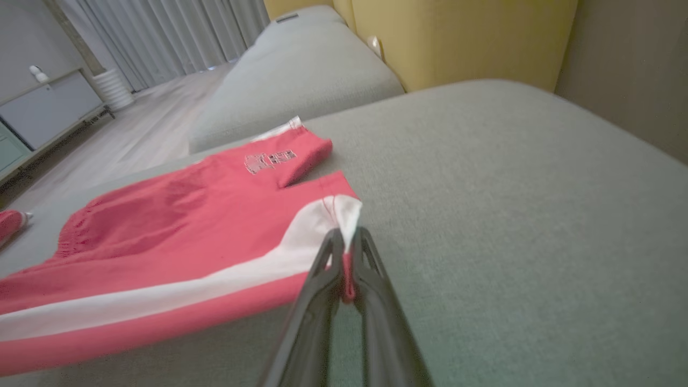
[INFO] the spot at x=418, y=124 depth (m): 0.34
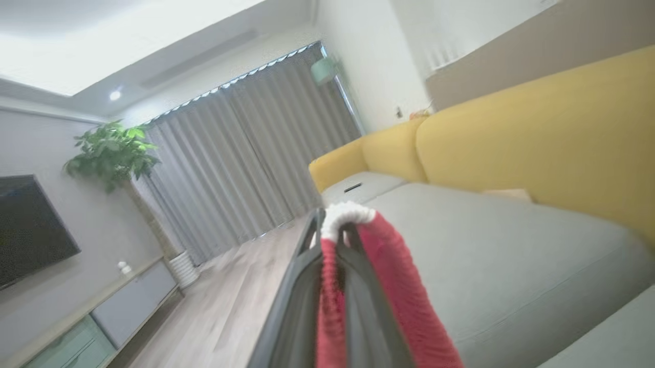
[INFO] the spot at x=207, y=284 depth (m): 2.65
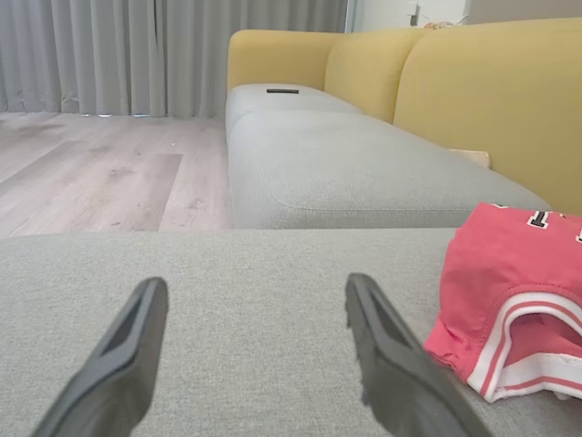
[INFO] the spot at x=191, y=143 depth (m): 2.88
